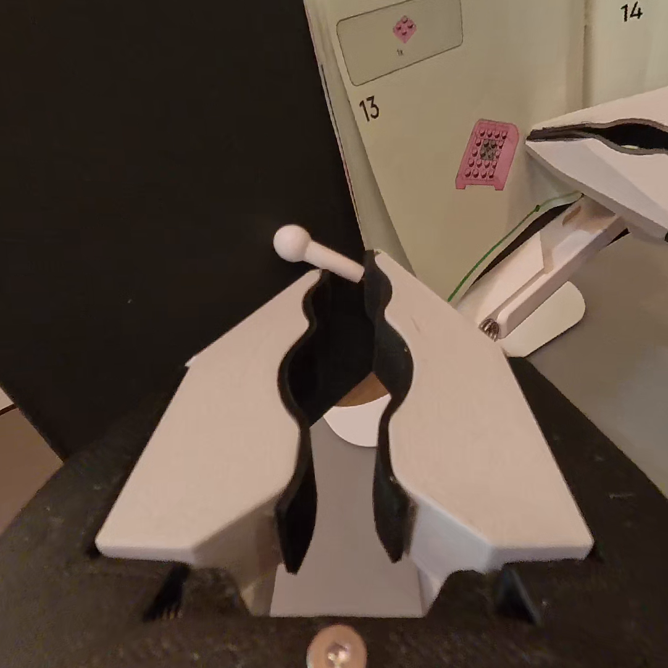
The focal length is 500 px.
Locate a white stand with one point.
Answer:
[542, 303]

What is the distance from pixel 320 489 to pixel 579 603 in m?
0.250

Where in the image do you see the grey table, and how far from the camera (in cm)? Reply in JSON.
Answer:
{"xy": [652, 431], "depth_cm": 31.7}

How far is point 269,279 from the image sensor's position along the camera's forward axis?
5.54 inches

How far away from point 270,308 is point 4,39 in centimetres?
7.0

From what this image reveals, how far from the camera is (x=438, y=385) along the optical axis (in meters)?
0.090

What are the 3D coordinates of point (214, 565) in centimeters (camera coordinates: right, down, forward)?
(-1.5, 3.0, 6.6)

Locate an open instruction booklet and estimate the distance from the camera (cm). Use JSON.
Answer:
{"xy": [459, 123], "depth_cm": 16.5}

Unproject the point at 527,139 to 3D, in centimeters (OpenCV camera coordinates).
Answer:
(7.7, -7.7, 19.1)

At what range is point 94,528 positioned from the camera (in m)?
0.068

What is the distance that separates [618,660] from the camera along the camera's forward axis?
0.054 m

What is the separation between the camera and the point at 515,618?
0.062 m

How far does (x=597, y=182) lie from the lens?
180 mm

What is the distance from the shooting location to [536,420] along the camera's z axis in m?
0.083

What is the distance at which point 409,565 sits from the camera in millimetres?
273
